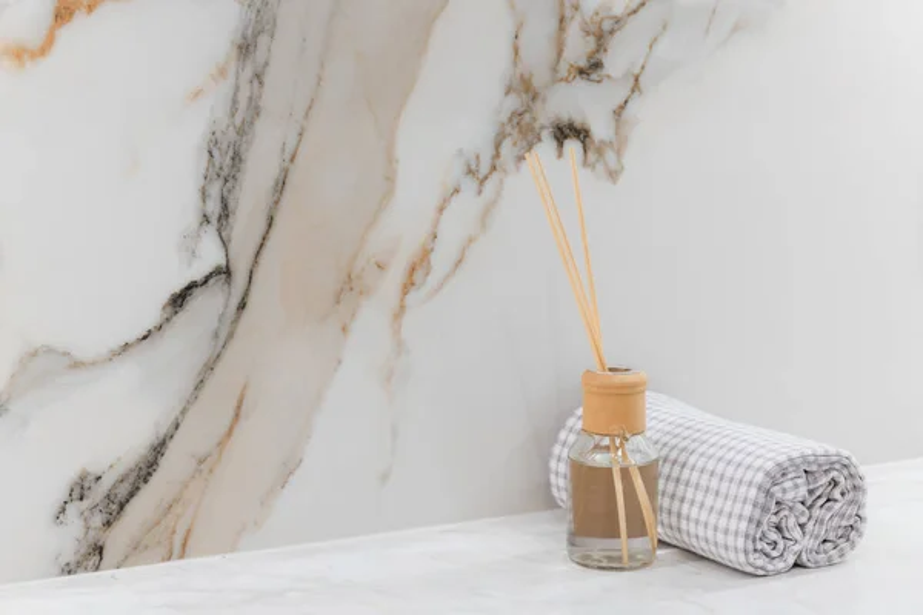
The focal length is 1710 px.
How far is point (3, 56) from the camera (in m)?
0.956
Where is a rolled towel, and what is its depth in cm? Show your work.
Location: (743, 491)
Opposite edges: (559, 435), (863, 528)
Span in the image = √((863 − 559)² + (528 − 435)²) = 318 px
Actual span ≈ 18.5 cm
Distance = focal length × actual span / span in the image = 1710 × 18.5 / 318 = 99.5 cm
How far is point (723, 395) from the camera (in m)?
1.162
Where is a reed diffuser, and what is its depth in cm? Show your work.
Location: (603, 431)
Opposite edges: (569, 151), (628, 569)
Span in the image = √((628 − 569)² + (569 − 151)²) = 422 px
Actual span ≈ 24.7 cm
Distance = focal length × actual span / span in the image = 1710 × 24.7 / 422 = 100.1 cm
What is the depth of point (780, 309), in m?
1.174
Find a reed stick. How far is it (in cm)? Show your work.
Location: (594, 339)
Opposite edges: (536, 154), (653, 551)
Span in the image = √((653 − 536)² + (551 − 154)²) = 414 px
Actual span ≈ 25.7 cm
Distance = focal length × actual span / span in the image = 1710 × 25.7 / 414 = 106.2 cm
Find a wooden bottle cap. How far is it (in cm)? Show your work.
Location: (614, 402)
Opposite edges: (602, 434), (626, 369)
Span in the image = √((626 − 602)² + (434 − 369)²) = 69 px
Actual span ≈ 4.0 cm
Distance = focal length × actual span / span in the image = 1710 × 4.0 / 69 = 99.1 cm
